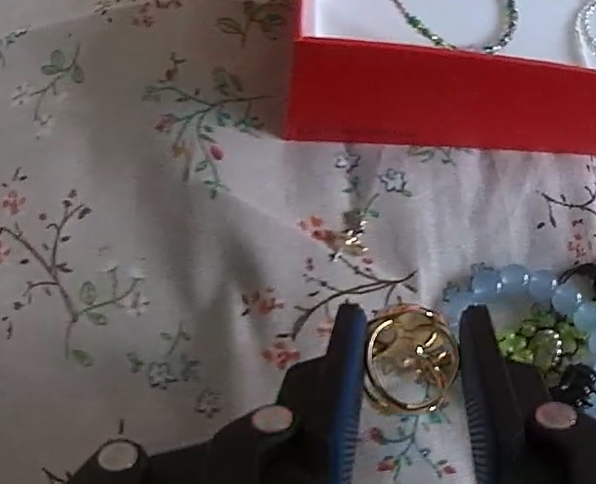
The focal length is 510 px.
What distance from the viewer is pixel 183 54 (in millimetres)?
184

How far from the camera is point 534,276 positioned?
17.5cm

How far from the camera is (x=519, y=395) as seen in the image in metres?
0.084

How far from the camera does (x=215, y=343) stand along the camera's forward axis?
0.161m

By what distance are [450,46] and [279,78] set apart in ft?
0.218

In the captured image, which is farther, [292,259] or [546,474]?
[292,259]

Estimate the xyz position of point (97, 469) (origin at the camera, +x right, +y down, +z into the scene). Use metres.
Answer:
(-0.035, 0.037, 0.074)

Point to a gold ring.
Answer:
(410, 360)

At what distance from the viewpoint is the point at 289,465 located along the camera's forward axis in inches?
3.08

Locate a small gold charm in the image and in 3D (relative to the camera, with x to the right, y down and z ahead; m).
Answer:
(354, 241), at (0.019, 0.000, 0.173)

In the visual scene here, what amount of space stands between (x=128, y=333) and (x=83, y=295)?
0.021 meters

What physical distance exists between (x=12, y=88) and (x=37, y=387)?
11.9 cm

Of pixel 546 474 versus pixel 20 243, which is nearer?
pixel 546 474

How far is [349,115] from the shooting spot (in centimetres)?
16.6

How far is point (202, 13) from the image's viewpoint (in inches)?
7.45

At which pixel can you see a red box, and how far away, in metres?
(514, 110), 0.158 metres

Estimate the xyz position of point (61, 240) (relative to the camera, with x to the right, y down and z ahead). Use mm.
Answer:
(-85, 1, 170)

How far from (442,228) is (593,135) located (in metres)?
0.073

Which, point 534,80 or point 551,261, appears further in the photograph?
point 551,261

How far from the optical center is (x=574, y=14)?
167mm

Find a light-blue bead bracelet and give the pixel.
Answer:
(585, 326)
